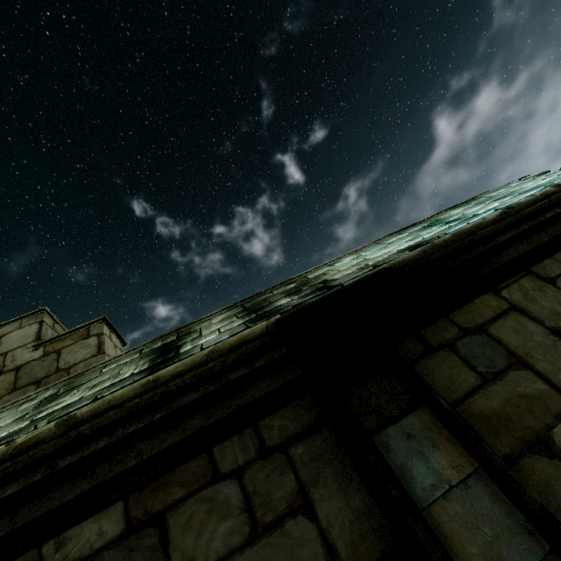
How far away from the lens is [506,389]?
1.53 meters

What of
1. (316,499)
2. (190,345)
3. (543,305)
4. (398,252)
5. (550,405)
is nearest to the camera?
(316,499)

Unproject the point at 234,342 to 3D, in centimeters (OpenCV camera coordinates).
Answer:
(-27, 36, 164)

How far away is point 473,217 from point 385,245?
1.07m

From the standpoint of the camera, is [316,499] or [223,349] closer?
[316,499]

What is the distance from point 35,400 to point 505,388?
4.22 meters

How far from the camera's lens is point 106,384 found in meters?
2.62

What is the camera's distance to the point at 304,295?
2.92 m

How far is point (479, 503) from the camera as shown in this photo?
1110 mm

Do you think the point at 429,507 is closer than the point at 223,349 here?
Yes

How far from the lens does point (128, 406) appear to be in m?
1.45

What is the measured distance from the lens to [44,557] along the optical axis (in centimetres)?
127

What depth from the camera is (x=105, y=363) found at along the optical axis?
3381 millimetres

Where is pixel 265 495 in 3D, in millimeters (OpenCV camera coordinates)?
(-72, 1016, 1324)

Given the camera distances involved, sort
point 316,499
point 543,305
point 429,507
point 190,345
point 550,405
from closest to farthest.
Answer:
point 429,507 < point 316,499 < point 550,405 < point 543,305 < point 190,345

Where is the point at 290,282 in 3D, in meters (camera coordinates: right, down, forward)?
(0.14, 0.03, 3.96)

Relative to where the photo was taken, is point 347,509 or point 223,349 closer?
point 347,509

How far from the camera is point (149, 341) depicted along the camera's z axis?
3.76 m

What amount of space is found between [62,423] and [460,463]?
1.89 metres

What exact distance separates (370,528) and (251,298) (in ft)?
9.41

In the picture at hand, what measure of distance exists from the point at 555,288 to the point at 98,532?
3.04m

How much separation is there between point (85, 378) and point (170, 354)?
1.19 metres

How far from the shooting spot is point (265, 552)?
119 centimetres
